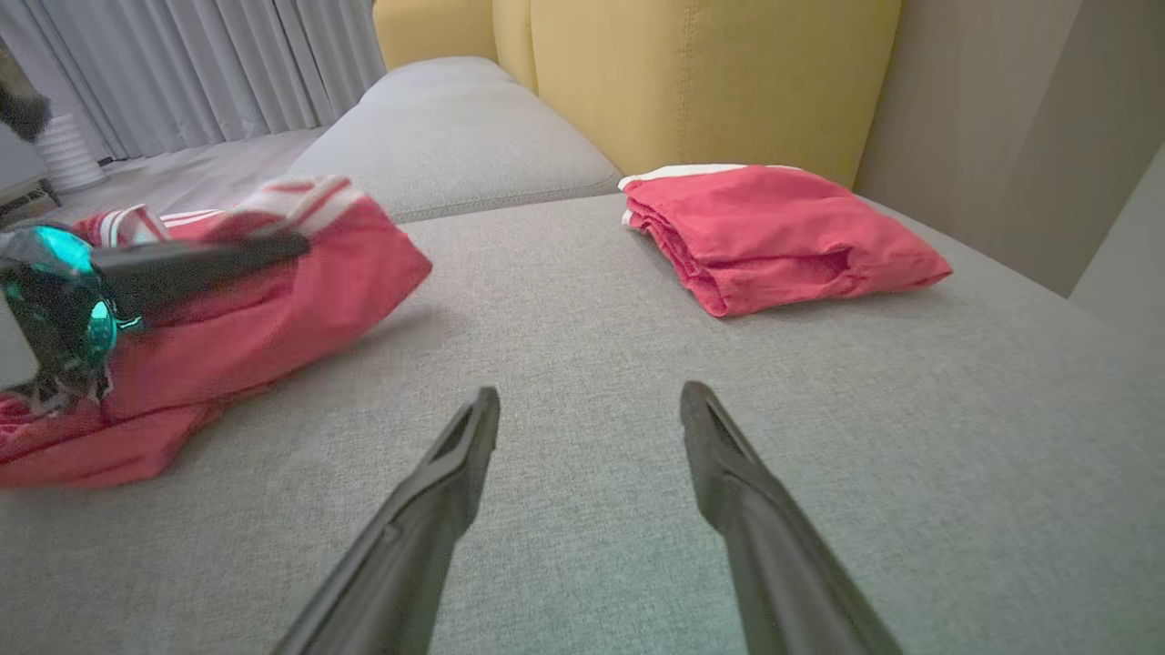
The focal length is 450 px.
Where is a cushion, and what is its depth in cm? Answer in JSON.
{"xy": [450, 144], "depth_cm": 71.9}
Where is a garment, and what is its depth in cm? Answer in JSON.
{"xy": [770, 239], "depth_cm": 25.7}
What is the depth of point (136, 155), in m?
2.92
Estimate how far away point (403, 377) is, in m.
0.23
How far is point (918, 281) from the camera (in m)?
0.26
